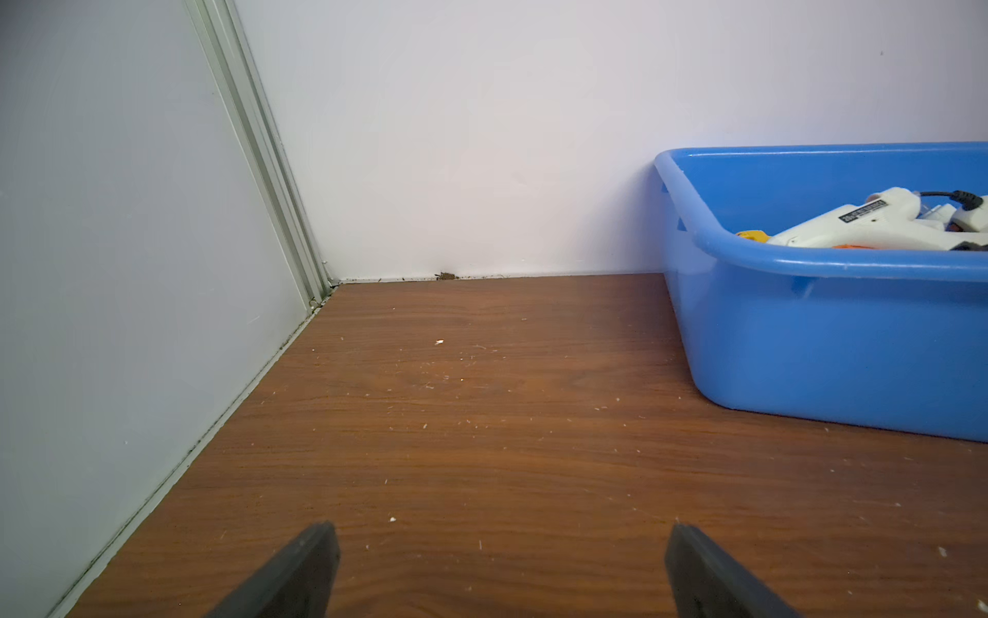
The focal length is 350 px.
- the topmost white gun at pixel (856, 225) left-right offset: Right by 26.7 centimeters
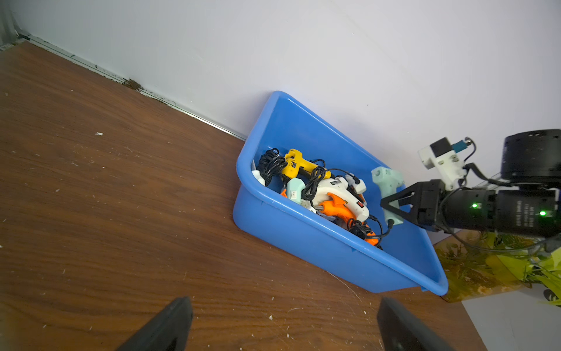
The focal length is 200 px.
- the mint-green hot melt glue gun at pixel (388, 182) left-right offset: Right by 22.4 centimeters
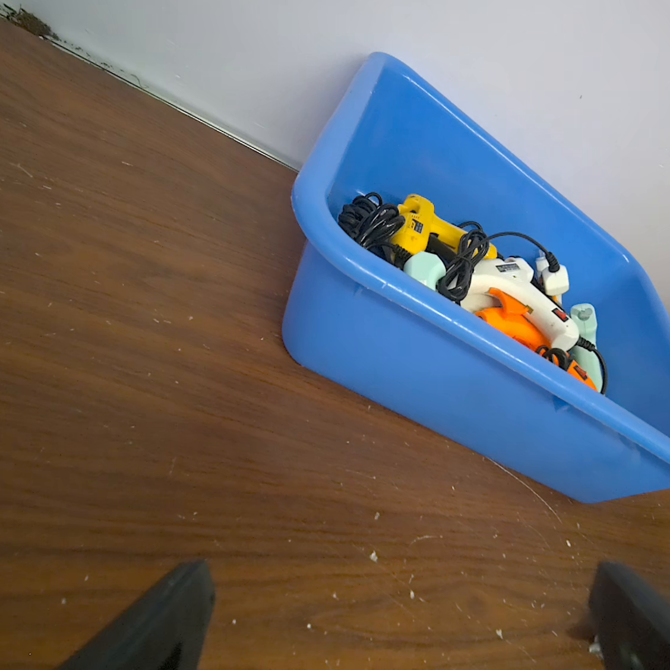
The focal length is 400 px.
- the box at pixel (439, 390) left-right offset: Right by 3.2 centimeters
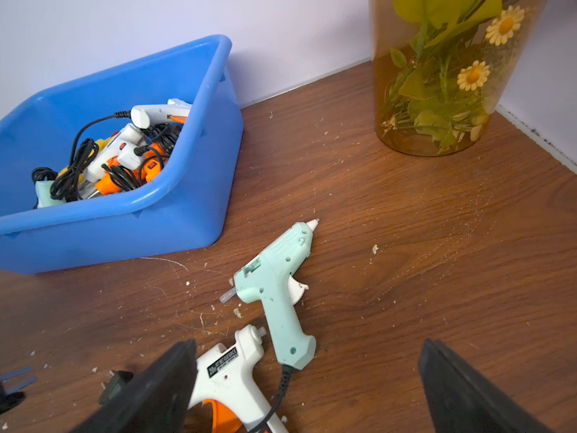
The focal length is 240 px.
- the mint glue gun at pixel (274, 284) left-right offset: Left by 2.9 centimeters
